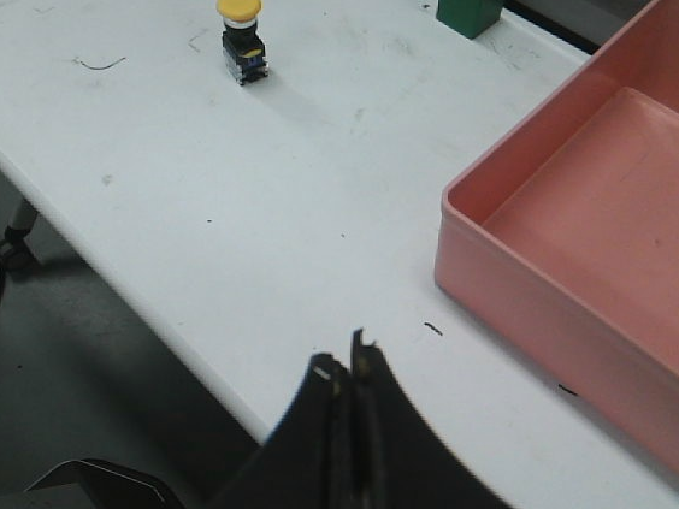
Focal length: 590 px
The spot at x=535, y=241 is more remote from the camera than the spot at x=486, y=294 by 7.0 cm.
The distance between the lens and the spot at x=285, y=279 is 44.8 cm.
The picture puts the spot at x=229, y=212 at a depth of 47.7 cm.
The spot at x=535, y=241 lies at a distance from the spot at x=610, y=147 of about 13.0 cm.
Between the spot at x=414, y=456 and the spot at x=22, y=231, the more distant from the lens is the spot at x=22, y=231.
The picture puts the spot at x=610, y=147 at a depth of 52.2 cm.
